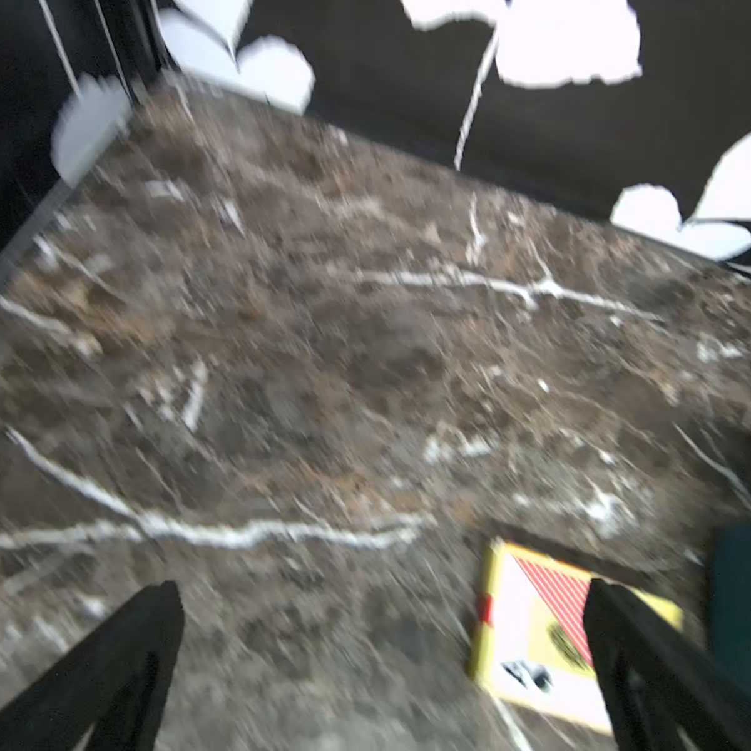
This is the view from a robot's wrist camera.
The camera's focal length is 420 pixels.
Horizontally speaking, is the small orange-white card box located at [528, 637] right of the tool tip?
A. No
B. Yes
B
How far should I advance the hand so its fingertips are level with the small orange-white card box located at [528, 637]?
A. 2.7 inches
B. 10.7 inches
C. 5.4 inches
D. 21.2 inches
A
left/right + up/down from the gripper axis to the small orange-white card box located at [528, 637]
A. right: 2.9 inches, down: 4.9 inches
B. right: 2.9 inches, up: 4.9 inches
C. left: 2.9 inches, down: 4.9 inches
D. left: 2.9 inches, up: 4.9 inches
A
